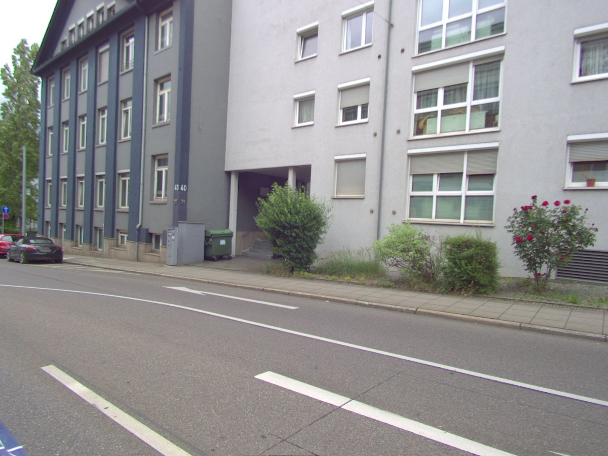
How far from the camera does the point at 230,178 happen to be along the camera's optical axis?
63.6ft

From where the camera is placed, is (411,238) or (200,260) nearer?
(411,238)

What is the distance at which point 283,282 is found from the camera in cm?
1165

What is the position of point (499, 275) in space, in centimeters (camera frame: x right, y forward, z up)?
(471, 943, -111)

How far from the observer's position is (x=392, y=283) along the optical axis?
1058 cm

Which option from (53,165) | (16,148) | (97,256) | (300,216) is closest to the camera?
(300,216)

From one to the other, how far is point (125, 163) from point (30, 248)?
6.19 metres

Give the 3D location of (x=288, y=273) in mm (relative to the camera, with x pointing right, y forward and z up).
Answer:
(-517, 13034, -1503)

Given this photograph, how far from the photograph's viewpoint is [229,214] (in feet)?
62.5

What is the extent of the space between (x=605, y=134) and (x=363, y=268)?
708 cm

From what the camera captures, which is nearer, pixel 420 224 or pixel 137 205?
pixel 420 224

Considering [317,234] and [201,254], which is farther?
[201,254]

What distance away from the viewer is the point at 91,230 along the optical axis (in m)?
23.0

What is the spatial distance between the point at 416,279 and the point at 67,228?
24.3m

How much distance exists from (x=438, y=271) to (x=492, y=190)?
353 centimetres

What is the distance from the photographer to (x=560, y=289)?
966 cm

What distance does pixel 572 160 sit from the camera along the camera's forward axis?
10438mm

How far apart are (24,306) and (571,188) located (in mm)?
13175

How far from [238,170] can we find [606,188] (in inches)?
546

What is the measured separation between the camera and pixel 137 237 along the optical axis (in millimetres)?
19075

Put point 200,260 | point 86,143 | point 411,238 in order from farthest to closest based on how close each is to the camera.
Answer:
point 86,143 > point 200,260 > point 411,238

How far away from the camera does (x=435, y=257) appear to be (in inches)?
397

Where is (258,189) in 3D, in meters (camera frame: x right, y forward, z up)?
(-2.52, 21.08, 2.11)
